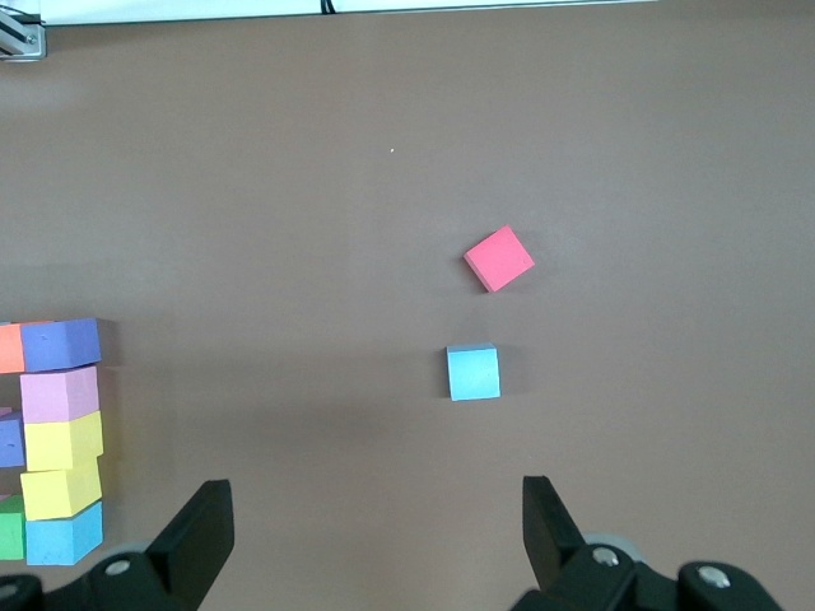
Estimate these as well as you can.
Suppose a sheet of paper hides the photo's left half. Would most of the purple block at (13, 448) be hidden? Answer: Yes.
In the picture, if the pink block at (499, 260) slid a little to the right, would the sideways gap between the pink block at (499, 260) and the purple block at (13, 448) widen? Answer: Yes.
Would sliding the light blue cube at (55, 541) a little rightward in the image bring it nearer to the pink block at (499, 260)? Answer: Yes.
Is the light blue cube at (55, 541) most distant from the right or left edge of the photo? Answer: Right.
